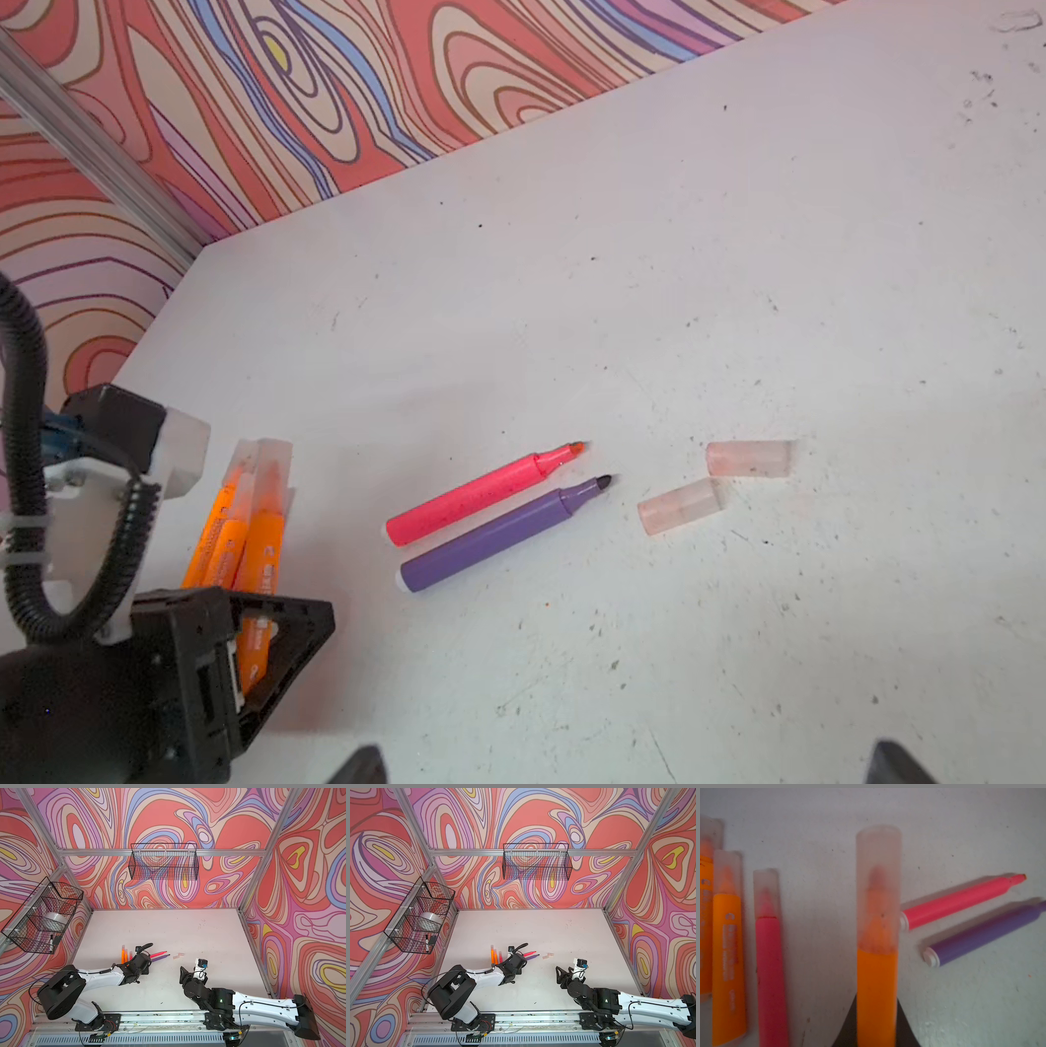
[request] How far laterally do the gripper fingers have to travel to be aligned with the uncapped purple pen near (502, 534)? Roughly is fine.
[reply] 54 millimeters left.
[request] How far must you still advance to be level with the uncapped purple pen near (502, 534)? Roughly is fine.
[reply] 210 millimeters.
